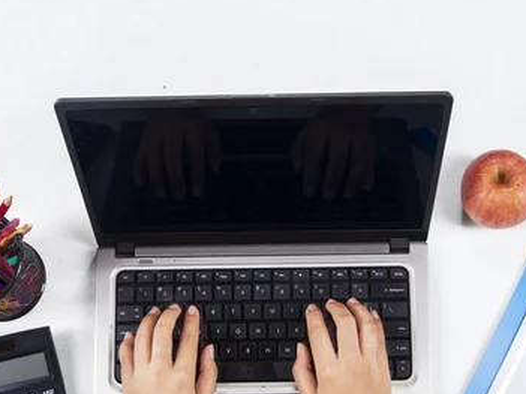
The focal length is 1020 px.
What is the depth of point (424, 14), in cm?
105.3
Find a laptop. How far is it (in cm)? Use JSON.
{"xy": [263, 252], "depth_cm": 97.7}
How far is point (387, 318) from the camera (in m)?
0.960
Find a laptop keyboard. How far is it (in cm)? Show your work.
Pixel: (267, 312)
Opposite edges: (117, 309), (408, 315)
Size in the image = sqrt((408 - 117)^2 + (315 - 309)^2) = 291 px
True size: about 27.5 cm
Distance from the camera = focal length * true size / size in the image = 1020 * 27.5 / 291 = 96.4 cm
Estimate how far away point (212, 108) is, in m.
0.833
